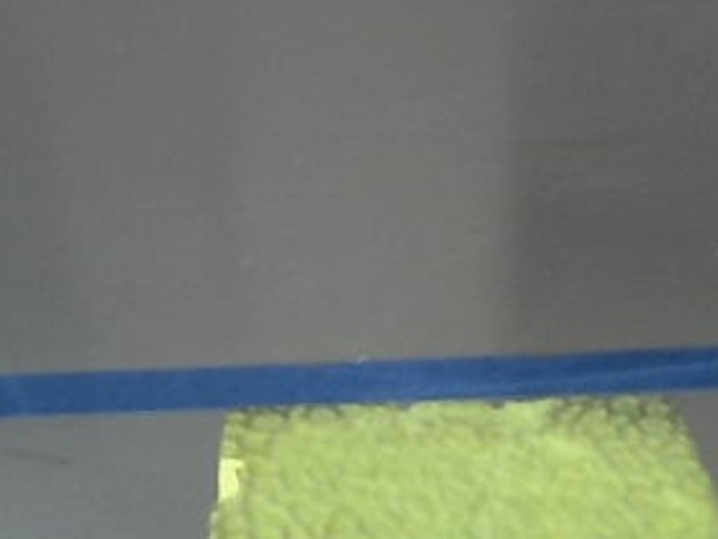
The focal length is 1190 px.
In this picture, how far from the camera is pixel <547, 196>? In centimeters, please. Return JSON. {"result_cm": 26.5}
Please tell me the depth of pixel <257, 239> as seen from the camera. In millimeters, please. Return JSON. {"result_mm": 267}
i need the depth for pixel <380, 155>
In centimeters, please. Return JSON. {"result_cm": 26.4}
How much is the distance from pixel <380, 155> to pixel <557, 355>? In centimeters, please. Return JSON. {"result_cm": 6.1}
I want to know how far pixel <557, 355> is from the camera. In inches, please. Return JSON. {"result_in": 10.6}
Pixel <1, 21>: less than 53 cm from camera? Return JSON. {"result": true}
